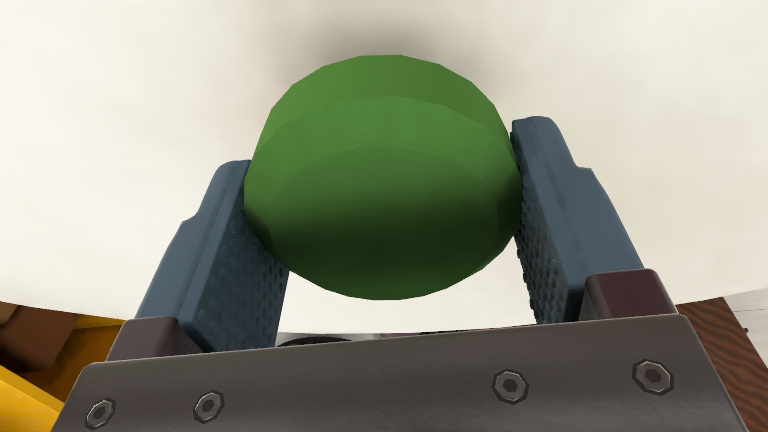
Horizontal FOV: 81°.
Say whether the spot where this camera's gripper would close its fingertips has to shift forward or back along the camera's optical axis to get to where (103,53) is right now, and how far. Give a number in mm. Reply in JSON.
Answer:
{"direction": "forward", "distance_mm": 23}

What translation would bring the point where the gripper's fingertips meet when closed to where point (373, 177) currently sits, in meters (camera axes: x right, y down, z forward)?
(-0.004, -0.001, -0.035)

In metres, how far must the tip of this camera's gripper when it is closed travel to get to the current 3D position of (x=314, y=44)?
0.059

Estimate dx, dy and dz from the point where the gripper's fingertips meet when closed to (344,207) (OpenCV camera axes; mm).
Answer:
(-10, 5, -28)

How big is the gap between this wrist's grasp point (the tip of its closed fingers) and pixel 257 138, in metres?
0.074

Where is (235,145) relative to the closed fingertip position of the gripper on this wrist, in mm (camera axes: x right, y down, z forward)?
(-61, -21, 49)

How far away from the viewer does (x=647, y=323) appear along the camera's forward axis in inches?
2.44

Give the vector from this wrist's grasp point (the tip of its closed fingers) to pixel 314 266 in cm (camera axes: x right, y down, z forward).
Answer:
(-2.0, 2.1, -1.3)

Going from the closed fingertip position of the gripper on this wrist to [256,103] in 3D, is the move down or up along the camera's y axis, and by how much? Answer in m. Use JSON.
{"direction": "up", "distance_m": 0.035}

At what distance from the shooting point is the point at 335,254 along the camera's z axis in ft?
0.377

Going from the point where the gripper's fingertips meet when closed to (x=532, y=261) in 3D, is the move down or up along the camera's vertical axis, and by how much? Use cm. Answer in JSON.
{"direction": "down", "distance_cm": 1.8}

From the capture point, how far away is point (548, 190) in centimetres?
9.3

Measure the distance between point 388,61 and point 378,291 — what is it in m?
0.062

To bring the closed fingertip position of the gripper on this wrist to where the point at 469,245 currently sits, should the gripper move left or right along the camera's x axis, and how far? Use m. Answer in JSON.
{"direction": "right", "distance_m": 0.020}

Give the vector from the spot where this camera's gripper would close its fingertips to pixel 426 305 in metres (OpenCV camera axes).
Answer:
(0.023, 0.059, 0.129)

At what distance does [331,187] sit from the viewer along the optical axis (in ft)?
0.324

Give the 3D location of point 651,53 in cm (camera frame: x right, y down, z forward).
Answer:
(9.0, -5.5, 15.1)

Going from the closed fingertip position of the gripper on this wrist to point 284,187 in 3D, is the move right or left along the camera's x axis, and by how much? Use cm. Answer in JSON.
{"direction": "left", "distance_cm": 2.3}

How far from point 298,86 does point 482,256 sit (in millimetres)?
62

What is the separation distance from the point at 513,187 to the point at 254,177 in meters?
0.060
